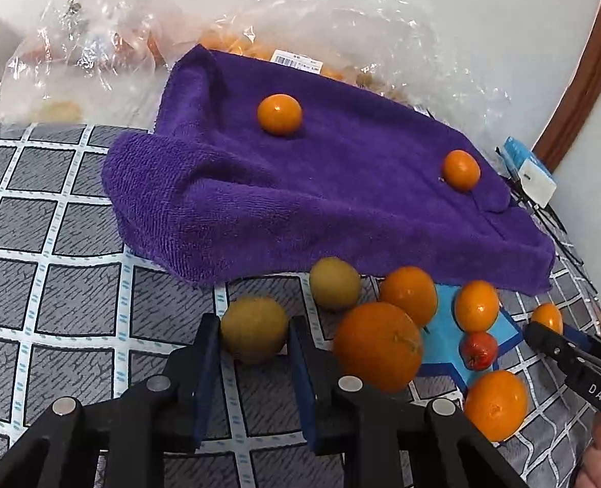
Along the viewing direction, how far away is the yellow-green fruit seen at (252, 338)?
10.5 cm
Camera distance of the large orange seen at (377, 345)?
11.2 cm
How far is the small red fruit seen at (479, 349) from me, looking through this camera?
14.9 cm
